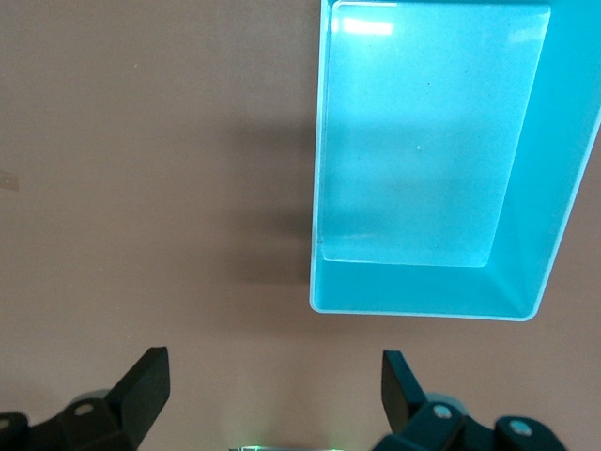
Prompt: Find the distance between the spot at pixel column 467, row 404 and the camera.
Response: roughly 56.1cm

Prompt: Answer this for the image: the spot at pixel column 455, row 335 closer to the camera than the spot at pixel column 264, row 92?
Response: no

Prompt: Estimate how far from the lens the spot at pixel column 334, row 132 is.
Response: roughly 41.4cm

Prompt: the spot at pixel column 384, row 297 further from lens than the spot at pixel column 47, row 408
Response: no

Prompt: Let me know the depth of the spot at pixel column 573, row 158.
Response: roughly 33.1cm

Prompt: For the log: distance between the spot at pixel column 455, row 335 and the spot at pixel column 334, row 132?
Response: roughly 33.3cm

